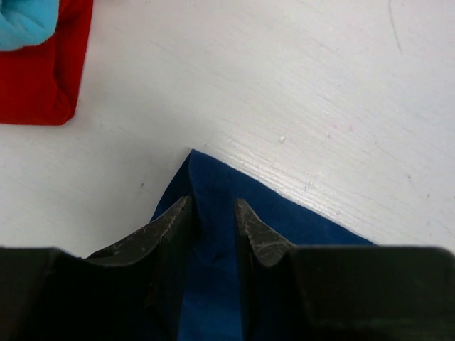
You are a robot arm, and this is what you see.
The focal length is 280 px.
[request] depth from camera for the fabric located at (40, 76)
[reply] 138mm.
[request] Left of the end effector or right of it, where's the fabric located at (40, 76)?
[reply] Left.
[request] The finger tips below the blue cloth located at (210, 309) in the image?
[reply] No.
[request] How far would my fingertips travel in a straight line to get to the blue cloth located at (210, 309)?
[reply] 77mm.
